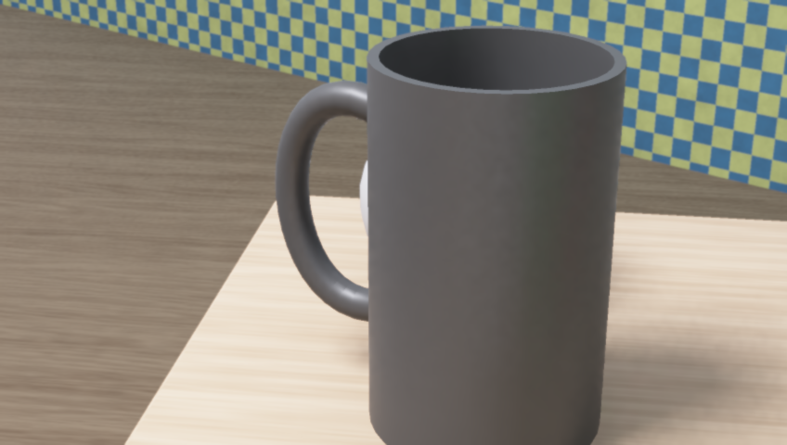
dist the mug at (475, 230) to point (467, 51)? Roughly 68 millimeters.
How much deeper does point (741, 270) sit in the image than the mug at (475, 230)? Roughly 148 millimeters.
Estimate how far from the lens point (767, 298) is. Roughly 433 millimeters.
quick check: point (671, 167) or point (467, 51) closer to cam? Point (467, 51).
Determine whether point (169, 131) is located at a distance greater than 5100 millimeters from the camera. No.
